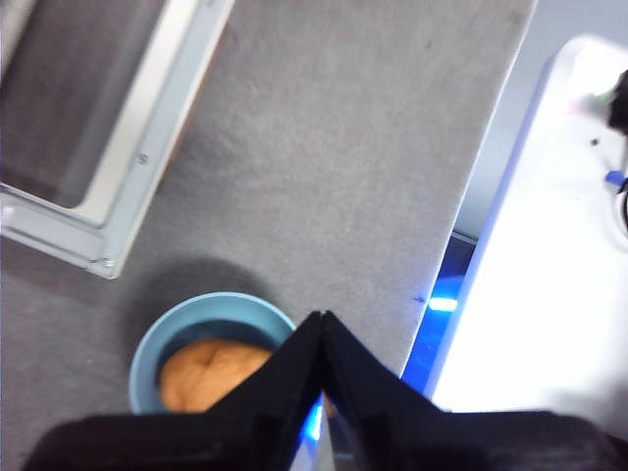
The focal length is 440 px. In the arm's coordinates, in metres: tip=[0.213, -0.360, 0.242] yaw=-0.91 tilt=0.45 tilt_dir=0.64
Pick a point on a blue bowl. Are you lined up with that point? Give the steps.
Blue bowl: pixel (236, 316)
Spot straight below the gripper: (320, 300)
Gap right in the picture ≈ -0.062 m
Gap up in the picture ≈ -0.010 m
Picture right, in the arm's axes = (cos(yaw), sin(yaw)) = (cos(-0.91), sin(-0.91)) = (0.614, -0.790)
Picture up, in the arm's axes = (-sin(yaw), cos(yaw)) = (0.790, 0.614)
Move = gap right × picture right + gap up × picture up = -0.062 × (0.614, -0.790) + (-0.010) × (0.790, 0.614) = (-0.046, 0.043) m
Goal = tip + move = (0.213, -0.360) + (-0.046, 0.043) = (0.167, -0.317) m
Length of the move = √((-0.046)² + 0.043²) = 0.063 m
Lined up (within 0.02 m)? 0.063 ≥ 0.02, so no
